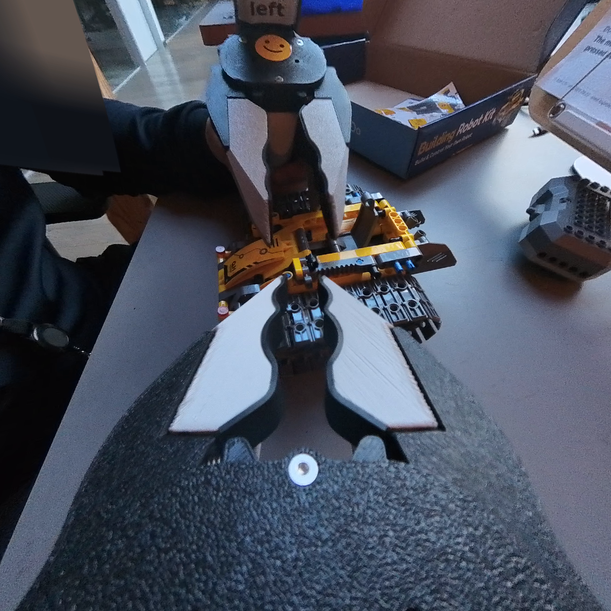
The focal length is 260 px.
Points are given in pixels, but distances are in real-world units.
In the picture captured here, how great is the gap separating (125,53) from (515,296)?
5550mm

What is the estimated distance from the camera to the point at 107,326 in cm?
22.7

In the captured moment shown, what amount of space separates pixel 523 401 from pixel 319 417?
13.6 centimetres

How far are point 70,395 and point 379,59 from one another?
0.709 m

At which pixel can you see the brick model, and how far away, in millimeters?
[264,261], 163 millimeters

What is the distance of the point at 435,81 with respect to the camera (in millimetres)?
429

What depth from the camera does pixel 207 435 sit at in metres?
0.062

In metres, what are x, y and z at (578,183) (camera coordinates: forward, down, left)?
(0.231, -0.110, -0.246)

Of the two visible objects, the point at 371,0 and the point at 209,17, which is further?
the point at 209,17

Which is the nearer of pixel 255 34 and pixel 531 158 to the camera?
pixel 255 34

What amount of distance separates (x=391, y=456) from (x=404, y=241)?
5.59 inches

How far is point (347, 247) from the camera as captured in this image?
178 mm

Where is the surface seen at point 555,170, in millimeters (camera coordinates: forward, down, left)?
(313, -165, -305)

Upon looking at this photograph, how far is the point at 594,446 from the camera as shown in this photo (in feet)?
0.505

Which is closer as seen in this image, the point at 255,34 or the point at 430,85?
the point at 255,34

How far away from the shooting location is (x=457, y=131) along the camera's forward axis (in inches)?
12.04

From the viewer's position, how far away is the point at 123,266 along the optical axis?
383 mm

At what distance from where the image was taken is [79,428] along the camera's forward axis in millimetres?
179
